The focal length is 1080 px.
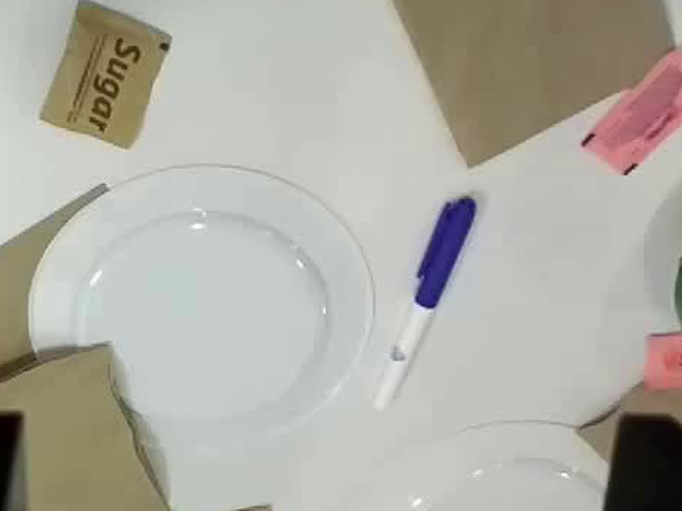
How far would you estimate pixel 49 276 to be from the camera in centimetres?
56.8

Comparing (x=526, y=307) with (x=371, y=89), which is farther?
(x=526, y=307)

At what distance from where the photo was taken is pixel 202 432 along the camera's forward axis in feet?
2.102

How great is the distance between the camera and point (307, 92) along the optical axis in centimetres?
54.1

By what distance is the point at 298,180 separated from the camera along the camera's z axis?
22.24 inches

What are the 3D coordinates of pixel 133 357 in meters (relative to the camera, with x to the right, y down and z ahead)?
(-0.117, 0.058, 0.605)

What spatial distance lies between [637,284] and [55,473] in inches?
13.66

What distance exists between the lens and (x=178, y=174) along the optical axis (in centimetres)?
55.1

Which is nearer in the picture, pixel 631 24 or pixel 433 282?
pixel 631 24

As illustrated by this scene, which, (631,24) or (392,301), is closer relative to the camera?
(631,24)

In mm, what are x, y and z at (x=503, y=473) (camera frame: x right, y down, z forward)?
(96, 134, 689)

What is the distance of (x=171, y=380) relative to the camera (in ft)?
2.025

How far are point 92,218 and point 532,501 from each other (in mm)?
336

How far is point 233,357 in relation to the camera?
615 mm

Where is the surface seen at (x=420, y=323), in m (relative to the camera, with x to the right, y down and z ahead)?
(0.042, 0.038, 0.616)

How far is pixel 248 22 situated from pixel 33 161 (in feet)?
0.416

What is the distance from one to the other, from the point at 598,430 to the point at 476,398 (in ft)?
0.253

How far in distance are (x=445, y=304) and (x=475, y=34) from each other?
153mm

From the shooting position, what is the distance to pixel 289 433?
0.651 meters

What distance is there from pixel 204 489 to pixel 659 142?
32.0cm

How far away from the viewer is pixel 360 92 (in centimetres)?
54.6
